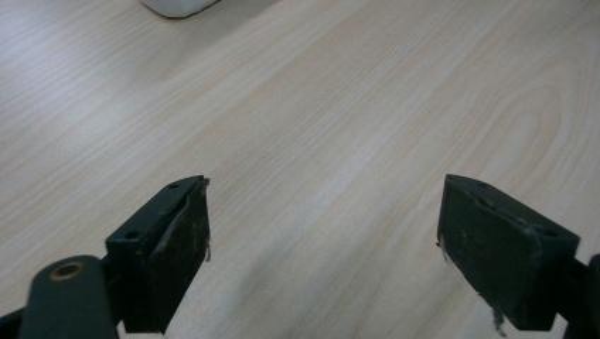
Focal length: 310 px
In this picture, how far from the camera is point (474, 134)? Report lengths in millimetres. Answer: approximately 150 millimetres
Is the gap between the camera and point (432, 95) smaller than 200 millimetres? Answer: yes
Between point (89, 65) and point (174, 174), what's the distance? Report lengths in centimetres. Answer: approximately 11.9 centimetres
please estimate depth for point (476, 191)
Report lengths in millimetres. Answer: approximately 81 millimetres
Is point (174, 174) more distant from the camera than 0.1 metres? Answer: yes
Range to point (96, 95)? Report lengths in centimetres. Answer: approximately 18.6 centimetres
